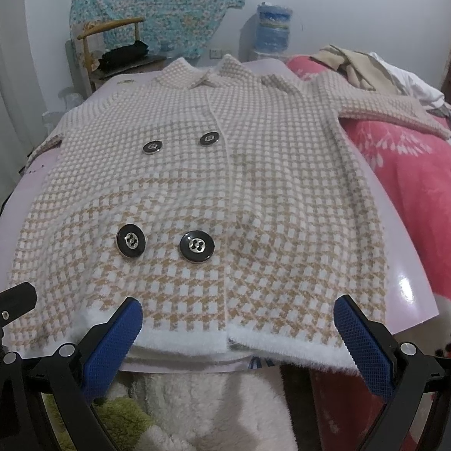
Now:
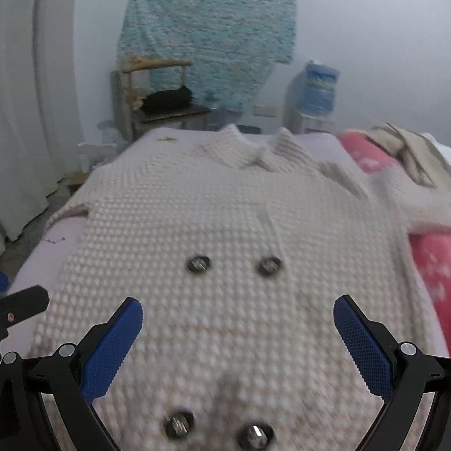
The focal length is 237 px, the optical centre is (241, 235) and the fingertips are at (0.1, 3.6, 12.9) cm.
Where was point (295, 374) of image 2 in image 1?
[231, 201]
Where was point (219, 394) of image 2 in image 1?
[165, 217]
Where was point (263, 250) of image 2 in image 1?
[205, 131]
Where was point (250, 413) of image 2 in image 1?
[190, 224]
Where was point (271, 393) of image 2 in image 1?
[208, 209]
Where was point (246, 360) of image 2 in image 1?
[188, 194]
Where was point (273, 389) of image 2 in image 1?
[209, 206]
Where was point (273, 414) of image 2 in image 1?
[210, 225]
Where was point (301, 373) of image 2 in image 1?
[237, 202]
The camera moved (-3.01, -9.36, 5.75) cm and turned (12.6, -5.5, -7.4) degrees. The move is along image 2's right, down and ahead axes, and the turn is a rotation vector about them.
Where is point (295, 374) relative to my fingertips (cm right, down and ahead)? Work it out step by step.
Same point in image 1: (231, 201)
Lens distortion: too large to triangulate
Estimated depth ≈ 15.7 cm
Right of the camera ≈ 4.2 cm
Down from the camera ≈ 10.8 cm
From the fingertips = (right, down, depth) − fingertips = (4.2, 10.8, 15.7) − (0.1, 3.6, 12.9) = (4.1, 7.2, 2.8) cm
Is that point where the fingertips would close? no
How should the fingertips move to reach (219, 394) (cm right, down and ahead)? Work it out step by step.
Same point in image 1: (165, 217)
Lens distortion: too large to triangulate
Estimated depth ≈ 14.1 cm
Right of the camera ≈ -1.5 cm
Down from the camera ≈ 11.4 cm
From the fingertips = (right, down, depth) − fingertips = (-1.5, 11.4, 14.1) − (0.1, 3.6, 12.9) = (-1.6, 7.8, 1.2) cm
Is that point where the fingertips would close? no
